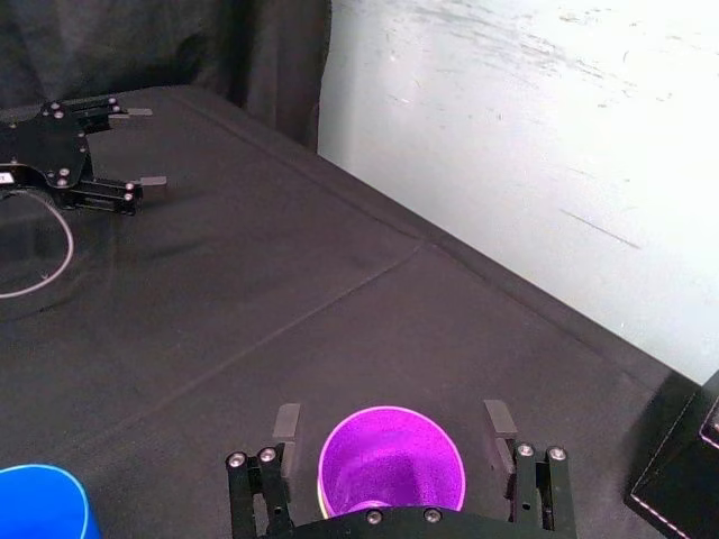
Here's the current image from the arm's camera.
how far apart pixel (153,283) and pixel (179,472)
Measure in metres.
0.185 m

Looking at this photo, is pixel (251,454) farther from the camera than pixel (153,283)?
No

Work out how far pixel (598,412) is from pixel (503,345). Measure in metres.
0.087 m

If I'm looking through this camera, how far away is pixel (503,345)? Measure in metres.
0.381 m

what's the gap in depth from pixel (598,412) to pixel (569,207)
Measure in metres.
0.318 m

